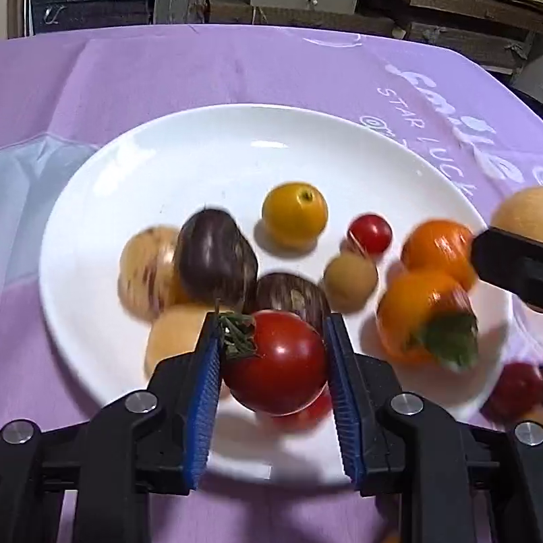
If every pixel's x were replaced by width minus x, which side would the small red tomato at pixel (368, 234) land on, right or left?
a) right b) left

b

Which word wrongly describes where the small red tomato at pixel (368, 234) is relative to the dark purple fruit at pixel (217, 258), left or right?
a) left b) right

a

